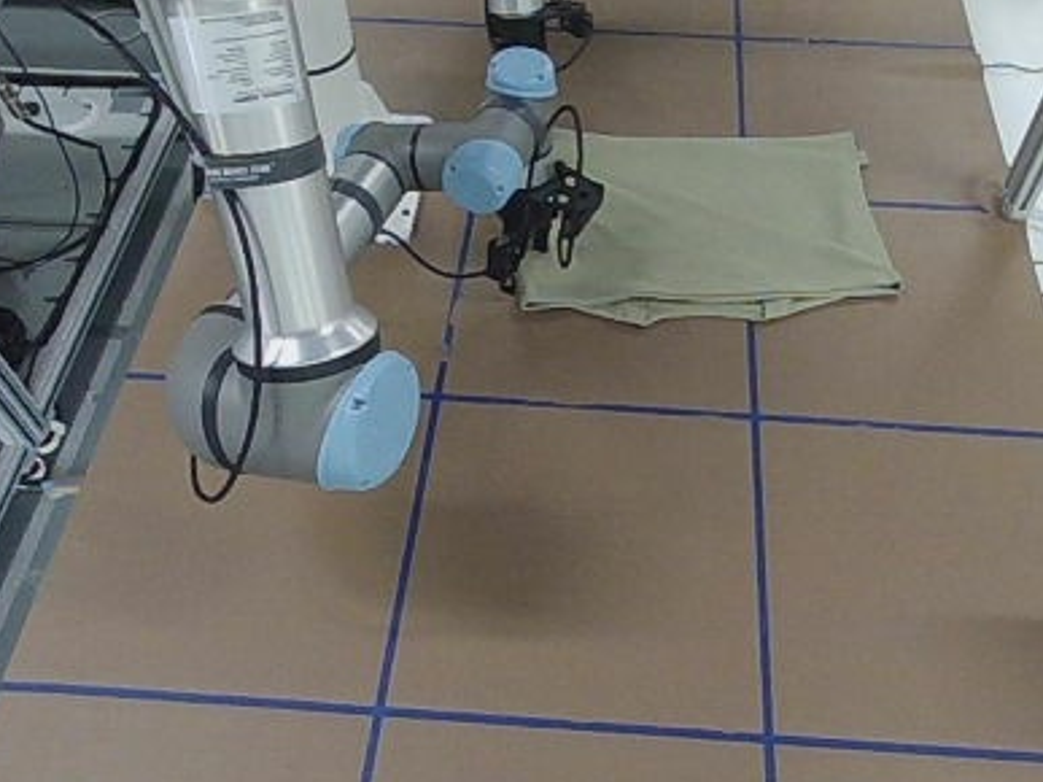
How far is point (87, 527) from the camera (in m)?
1.144
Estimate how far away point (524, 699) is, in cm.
102.7
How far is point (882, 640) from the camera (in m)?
1.067
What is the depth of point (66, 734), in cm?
100.9
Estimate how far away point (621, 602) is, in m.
1.090
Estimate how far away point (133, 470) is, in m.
1.188
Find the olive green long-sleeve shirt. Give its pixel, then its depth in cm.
(685, 225), 142.5 cm
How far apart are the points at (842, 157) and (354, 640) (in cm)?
98.7
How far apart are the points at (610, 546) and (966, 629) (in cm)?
39.5
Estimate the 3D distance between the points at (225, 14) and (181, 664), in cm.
68.2
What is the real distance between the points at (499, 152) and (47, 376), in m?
1.565
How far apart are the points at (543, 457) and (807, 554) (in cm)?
32.8
